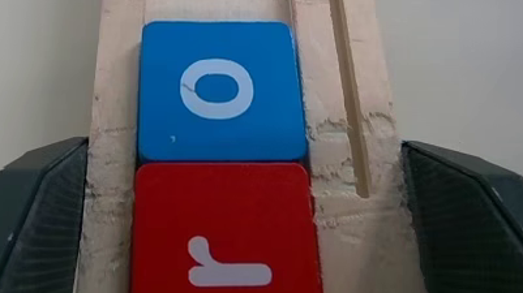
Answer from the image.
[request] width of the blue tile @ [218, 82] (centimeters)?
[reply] 3.0
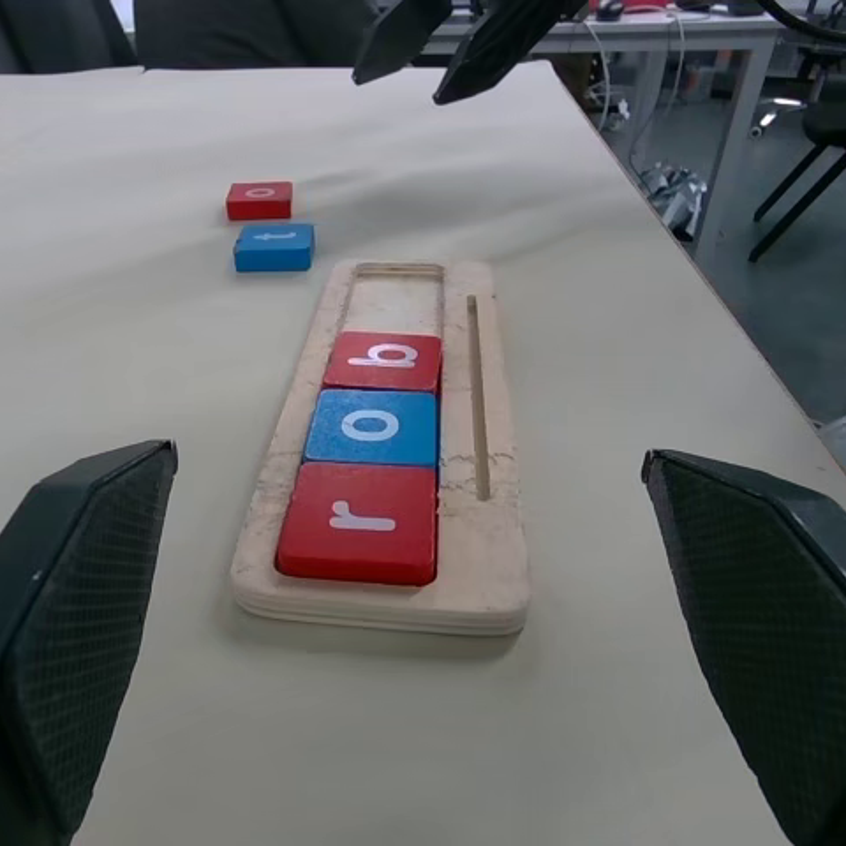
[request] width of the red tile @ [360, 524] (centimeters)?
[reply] 2.8
